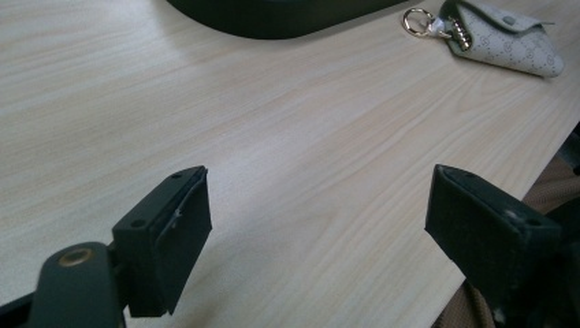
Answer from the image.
### From the camera, how far is the spot at pixel (x=40, y=182)? Measure in metres. Digits only.
0.129

### Determine the additional camera distance of the spot at pixel (x=409, y=26) over the spot at pixel (x=375, y=212). Measure in metres. Digits only.
0.098

### 0.26 meters — is the spot at pixel (x=86, y=227) closer than that to the camera? (yes/no)
Yes.

### Give the depth of the spot at pixel (x=34, y=71) relative to the camera. Measure in metres. Digits only.
0.152

### Estimate depth: the spot at pixel (x=97, y=47). Measure in metres. Digits only.
0.168

### If I'm looking through this camera, how far away is the spot at pixel (x=304, y=175)? Measure in metres. Digits only.
0.164

